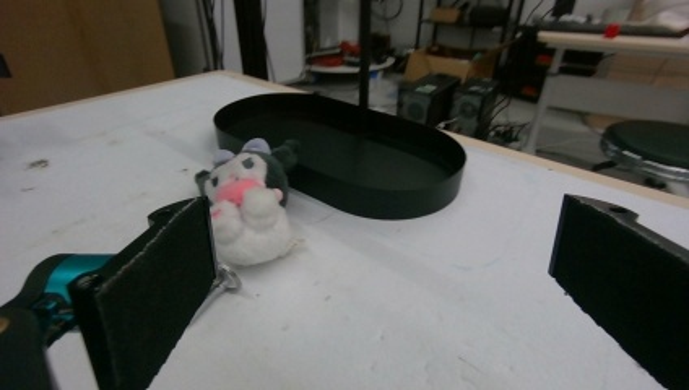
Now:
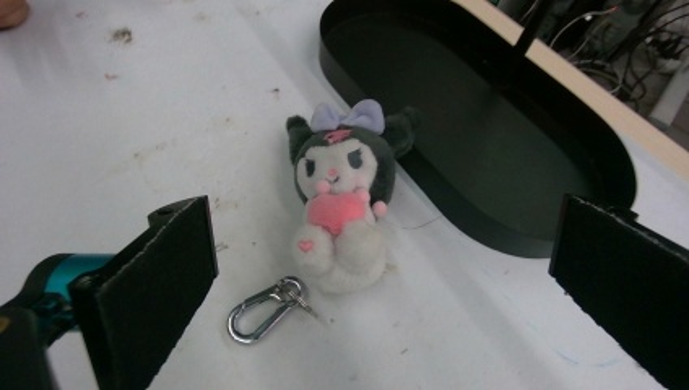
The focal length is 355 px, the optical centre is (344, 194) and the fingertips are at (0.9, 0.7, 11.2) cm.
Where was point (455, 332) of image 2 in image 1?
[368, 275]
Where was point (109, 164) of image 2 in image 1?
[27, 242]
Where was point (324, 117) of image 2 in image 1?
[222, 155]
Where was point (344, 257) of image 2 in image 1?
[248, 213]
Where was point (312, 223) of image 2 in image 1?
[219, 200]
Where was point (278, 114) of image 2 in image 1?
[189, 182]
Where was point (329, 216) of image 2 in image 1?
[232, 193]
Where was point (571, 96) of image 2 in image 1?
[408, 122]
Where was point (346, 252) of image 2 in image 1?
[249, 208]
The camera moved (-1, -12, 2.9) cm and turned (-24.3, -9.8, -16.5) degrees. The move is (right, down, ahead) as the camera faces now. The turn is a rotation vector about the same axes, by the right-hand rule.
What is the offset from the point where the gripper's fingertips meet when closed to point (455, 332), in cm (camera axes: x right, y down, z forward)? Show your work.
In image 1: (368, 275)
Lens distortion: small
Corrected for the turn = (368, 275) rotated by (24.3, 9.8, 16.5) degrees = (427, 137)
Disparity in y = 137 - 332 = -195 px
Pixels from centre = 137 - 194 = -57 px
Depth = (focal length × move down - pixels from centre × move ahead) / disparity = (355 × (-12) - (-57) × 2.9) / (-195) = (-4260 - (-165.3)) / (-195) = -4094.7 / (-195) = 21.0 cm
Right of the camera = (x - centre x) × depth / focal length = (455 - 344) × 21.0 / 355 = 6.6 cm
Down from the camera = (y - centre y) × depth / focal length = (332 - 194) × 21.0 / 355 = 8.2 cm
Offset = (right, down, depth) - fingertips = (6.6, 8.2, 21.0) - (0.9, 0.7, 11.2) = (5.7, 7.5, 9.8) cm
If I closed now, would that point be between the fingertips? no
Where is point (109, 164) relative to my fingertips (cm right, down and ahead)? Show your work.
In image 1: (27, 242)
Lens distortion: small
Corrected for the turn = (27, 242) rotated by (24.3, 9.8, 16.5) degrees = (122, 12)
Disparity in y = 12 - 164 = -152 px
Pixels from centre = 12 - 194 = -182 px
Depth = (focal length × move down - pixels from centre × move ahead) / disparity = (355 × (-12) - (-182) × 2.9) / (-152) = (-4260 - (-527.8)) / (-152) = -3732.2 / (-152) = 24.6 cm
Right of the camera ≈ -16.5 cm
Down from the camera ≈ -2.1 cm
Offset = (right, down, depth) - fingertips = (-16.5, -2.1, 24.6) - (0.9, 0.7, 11.2) = (-17.4, -2.8, 13.4) cm
If I closed now, would that point be between the fingertips? no
